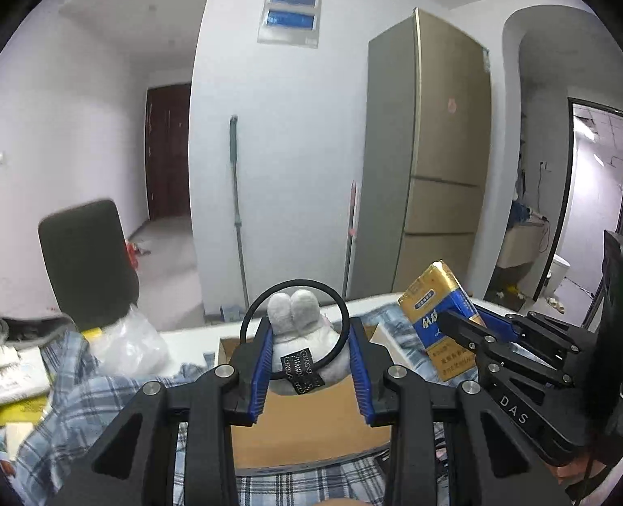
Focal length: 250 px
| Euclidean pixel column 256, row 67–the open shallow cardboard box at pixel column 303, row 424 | 139.9 centimetres |
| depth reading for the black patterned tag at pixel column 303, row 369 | 9.8 centimetres |
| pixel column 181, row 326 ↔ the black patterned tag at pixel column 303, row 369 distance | 163.9 centimetres |
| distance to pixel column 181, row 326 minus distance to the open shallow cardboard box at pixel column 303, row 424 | 119.1 centimetres |
